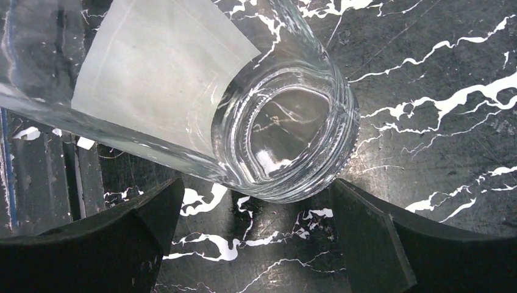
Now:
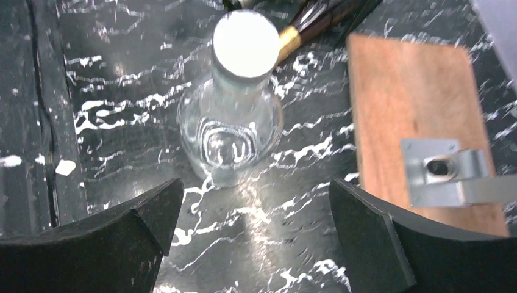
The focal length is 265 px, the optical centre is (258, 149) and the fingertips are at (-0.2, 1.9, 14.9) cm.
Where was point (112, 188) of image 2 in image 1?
[129, 171]
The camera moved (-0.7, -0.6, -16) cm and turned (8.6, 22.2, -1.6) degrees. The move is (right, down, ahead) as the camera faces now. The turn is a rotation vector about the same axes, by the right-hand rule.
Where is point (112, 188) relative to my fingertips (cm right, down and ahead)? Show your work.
Same point in image 1: (129, 171)
Lens distortion: small
Corrected for the turn = (129, 171) rotated by (-8.6, -22.2, 1.6) degrees = (-47, 221)
Disparity in x = -47 - 112 = -159 px
Pixels from centre = -47 - 258 = -305 px
Depth = (focal length * move right - pixels from centre * move ahead) / disparity = (265 * (-0.7) - (-305) * (-16)) / (-159) = (-185.5 - 4880) / (-159) = -5065.5 / (-159) = 31.9 cm
Right of the camera ~ -17.8 cm
Down from the camera ~ 4.8 cm
Offset = (right, down, depth) - fingertips = (-17.8, 4.8, 31.9) - (-0.2, 1.9, 14.9) = (-17.6, 2.9, 17.0) cm
Between the fingers? no
